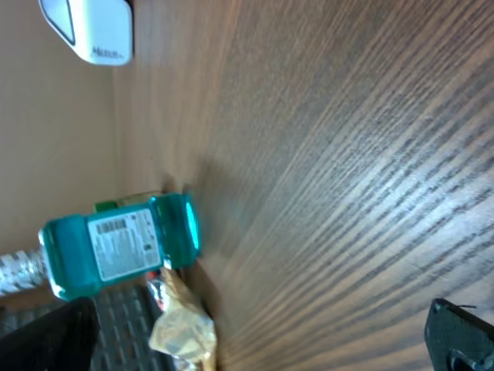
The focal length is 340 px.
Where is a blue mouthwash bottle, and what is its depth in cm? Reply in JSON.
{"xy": [102, 247], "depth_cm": 30.9}
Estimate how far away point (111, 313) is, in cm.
58.1
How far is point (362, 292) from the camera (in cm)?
14.4
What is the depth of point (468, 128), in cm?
9.2
